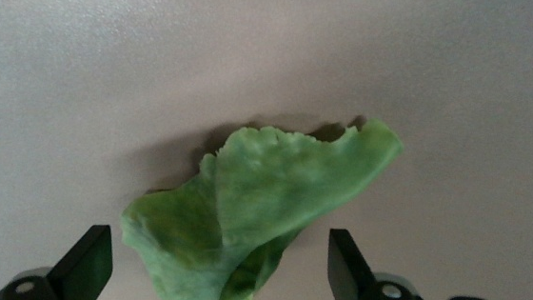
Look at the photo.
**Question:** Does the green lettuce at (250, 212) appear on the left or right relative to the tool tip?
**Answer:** right

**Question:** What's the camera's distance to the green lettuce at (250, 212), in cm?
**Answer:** 13.2 centimetres

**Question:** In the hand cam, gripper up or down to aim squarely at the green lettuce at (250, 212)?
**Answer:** up

